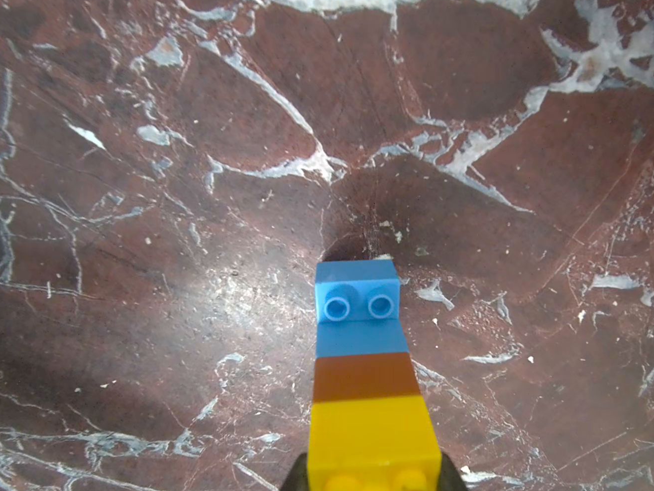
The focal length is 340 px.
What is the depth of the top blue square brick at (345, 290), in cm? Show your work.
Actual size ≈ 3.1 cm
Endpoints: (315, 292), (399, 289)
Apparent size = √((399 − 315)² + (292 − 289)²) = 84 px
Distance = focal length × actual size / apparent size = 340 × 3.1 / 84 = 12.5 cm
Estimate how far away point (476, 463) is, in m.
0.26
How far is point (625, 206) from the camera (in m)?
0.19
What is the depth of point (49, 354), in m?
0.18
